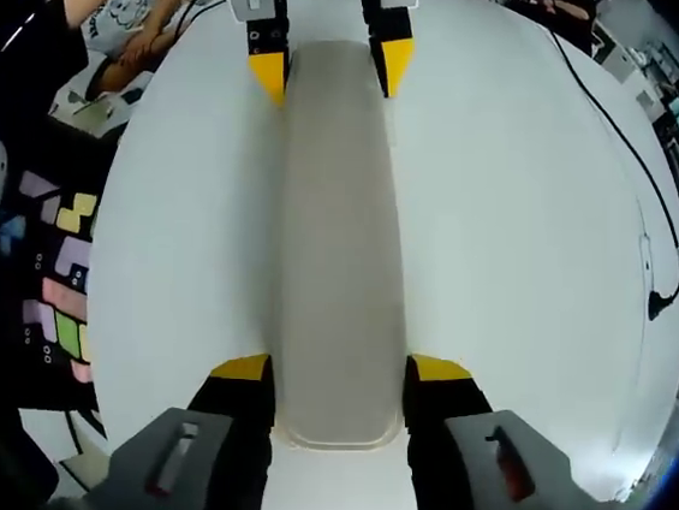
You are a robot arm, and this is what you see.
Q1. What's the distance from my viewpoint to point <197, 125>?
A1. Approximately 0.151 meters.

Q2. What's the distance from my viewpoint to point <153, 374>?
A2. Approximately 0.119 meters.

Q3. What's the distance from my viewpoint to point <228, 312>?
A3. Approximately 0.127 meters.

